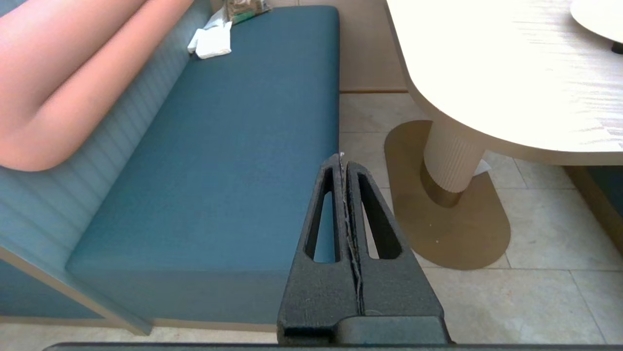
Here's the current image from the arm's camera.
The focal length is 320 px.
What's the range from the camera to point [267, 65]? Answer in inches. 40.8 in
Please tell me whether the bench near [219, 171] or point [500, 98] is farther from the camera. the bench near [219, 171]
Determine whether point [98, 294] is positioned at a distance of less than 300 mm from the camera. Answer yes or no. no
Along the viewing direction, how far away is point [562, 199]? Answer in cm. 125.4 cm
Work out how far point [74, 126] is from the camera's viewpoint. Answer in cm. 58.3 cm
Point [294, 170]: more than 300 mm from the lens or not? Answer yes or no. yes
